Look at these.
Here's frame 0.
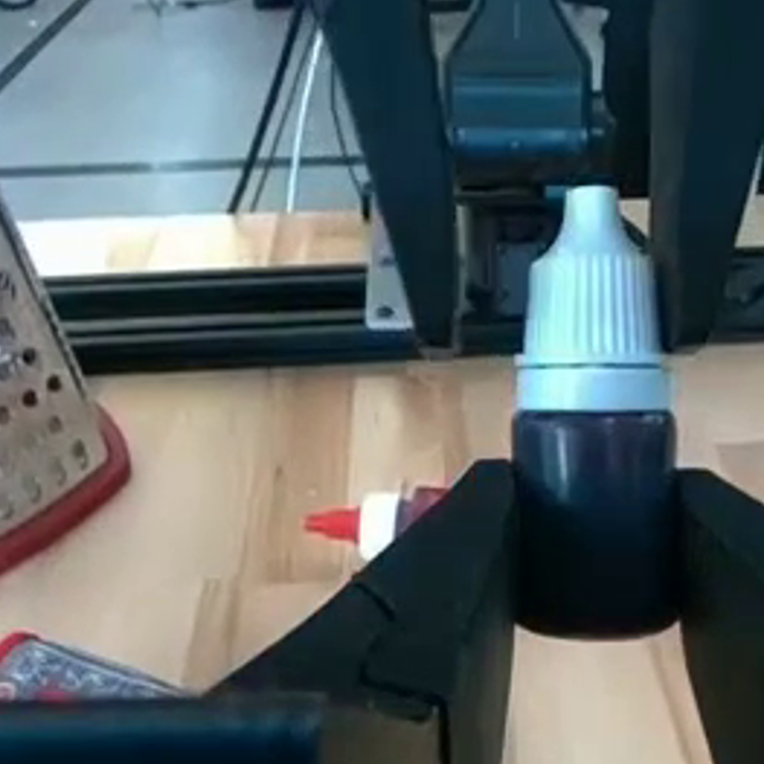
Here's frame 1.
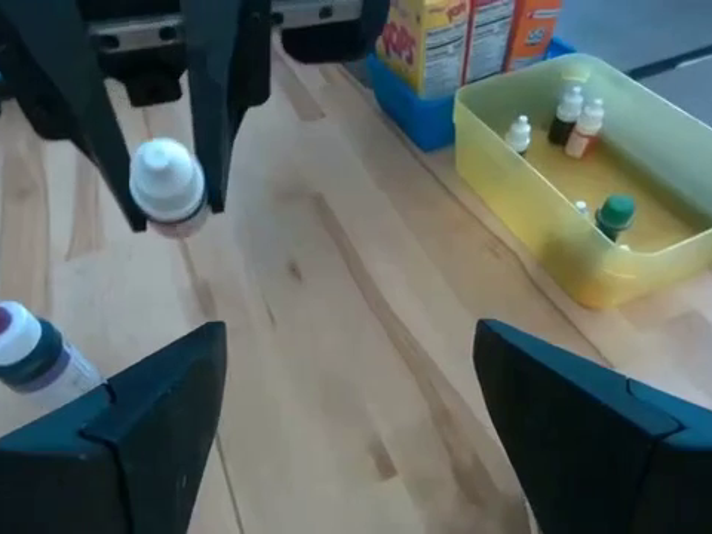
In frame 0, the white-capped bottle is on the right.
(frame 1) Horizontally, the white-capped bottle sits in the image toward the left.
